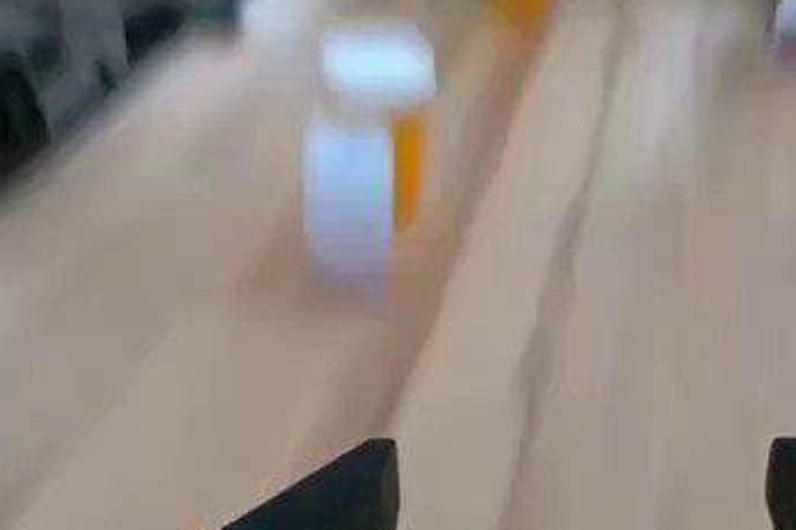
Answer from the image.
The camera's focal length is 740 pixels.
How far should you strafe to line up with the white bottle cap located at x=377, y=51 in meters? left by 0.063
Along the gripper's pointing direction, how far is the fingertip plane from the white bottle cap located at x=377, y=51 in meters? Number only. 0.210
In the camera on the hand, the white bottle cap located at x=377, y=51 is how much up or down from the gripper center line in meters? up by 0.059
